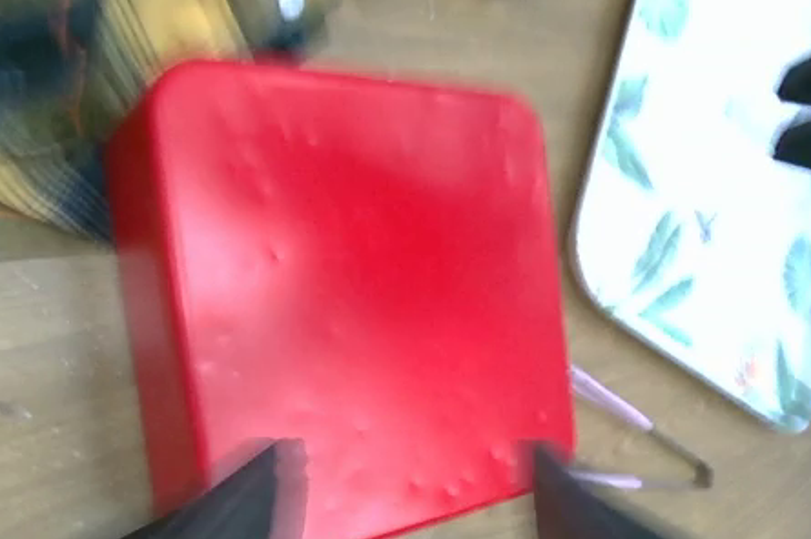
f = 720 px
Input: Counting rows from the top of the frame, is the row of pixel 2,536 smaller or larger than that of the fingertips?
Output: Larger
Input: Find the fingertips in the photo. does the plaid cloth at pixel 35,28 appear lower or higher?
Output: Higher
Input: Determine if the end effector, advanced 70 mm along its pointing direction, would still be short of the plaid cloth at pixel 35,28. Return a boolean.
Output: True
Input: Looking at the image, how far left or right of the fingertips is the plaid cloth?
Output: 110 mm to the left
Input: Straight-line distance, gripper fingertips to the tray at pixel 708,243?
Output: 439 mm
